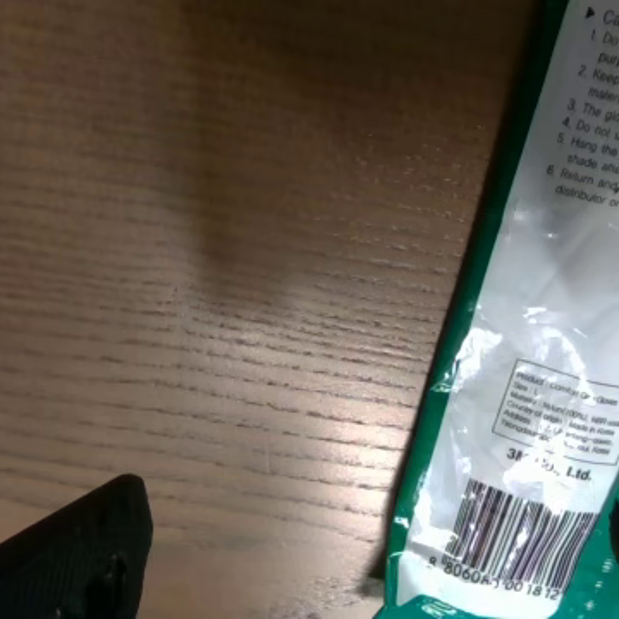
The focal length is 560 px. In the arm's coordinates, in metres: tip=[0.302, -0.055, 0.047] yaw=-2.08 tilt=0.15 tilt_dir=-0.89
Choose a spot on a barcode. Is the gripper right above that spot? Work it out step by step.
Barcode: pixel (518, 542)
Where the gripper would land: (364, 375)
Offset right in the picture: about 0.041 m
Offset up in the picture: about -0.046 m
Picture right, in the arm's axes = (cos(yaw), sin(yaw)) = (cos(-2.08), sin(-2.08)) = (-0.487, -0.873)
Picture up, in the arm's axes = (-sin(yaw), cos(yaw)) = (0.873, -0.487)
Move = offset right * picture right + offset up * picture up = 0.041 * (-0.487, -0.873) + (-0.046) * (0.873, -0.487) = (-0.060, -0.013) m
New position = tip + move = (0.302, -0.055) + (-0.060, -0.013) = (0.242, -0.068) m
Length of the move = sqrt((-0.060)^2 + (-0.013)^2) = 0.061 m
Lined up (within 0.02 m)? 0.061 >= 0.02, so no
